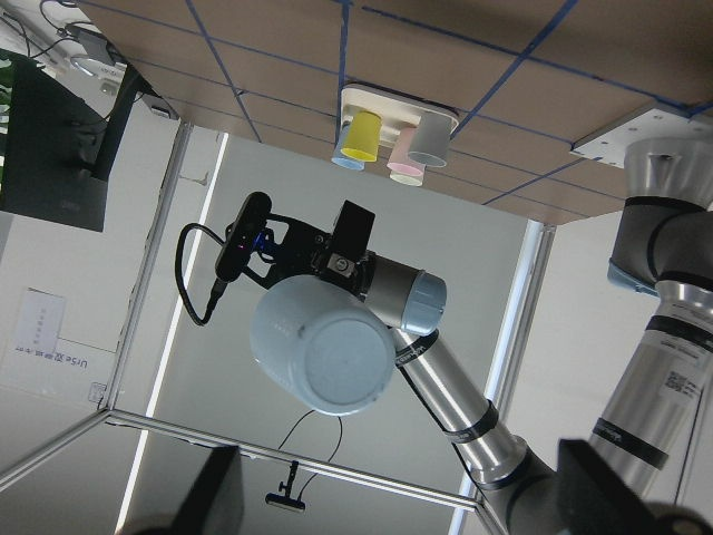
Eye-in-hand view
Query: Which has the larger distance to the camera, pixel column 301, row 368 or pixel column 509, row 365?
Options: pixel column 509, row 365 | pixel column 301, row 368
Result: pixel column 509, row 365
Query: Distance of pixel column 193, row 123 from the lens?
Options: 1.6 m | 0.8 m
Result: 1.6 m
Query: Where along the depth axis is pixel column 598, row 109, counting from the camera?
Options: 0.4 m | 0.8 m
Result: 0.8 m
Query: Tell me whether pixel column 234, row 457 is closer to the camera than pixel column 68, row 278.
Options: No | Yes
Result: Yes
